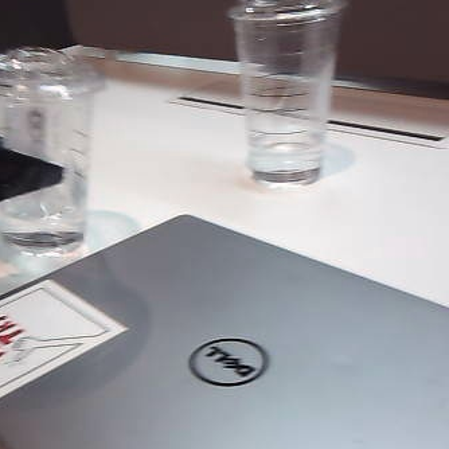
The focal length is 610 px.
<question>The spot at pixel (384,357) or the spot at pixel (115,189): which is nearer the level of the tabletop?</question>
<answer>the spot at pixel (115,189)</answer>
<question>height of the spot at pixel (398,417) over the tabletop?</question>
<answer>~0.023 metres</answer>
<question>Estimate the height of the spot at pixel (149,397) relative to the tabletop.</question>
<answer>~0.022 metres</answer>
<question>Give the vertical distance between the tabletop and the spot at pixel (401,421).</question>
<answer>~0.024 metres</answer>
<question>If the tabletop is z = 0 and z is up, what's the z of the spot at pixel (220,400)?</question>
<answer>~0.022 metres</answer>
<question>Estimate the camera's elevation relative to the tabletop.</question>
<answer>~0.217 metres</answer>
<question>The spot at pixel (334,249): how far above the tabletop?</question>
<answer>~0.000 metres</answer>
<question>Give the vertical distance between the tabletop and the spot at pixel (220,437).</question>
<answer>~0.022 metres</answer>
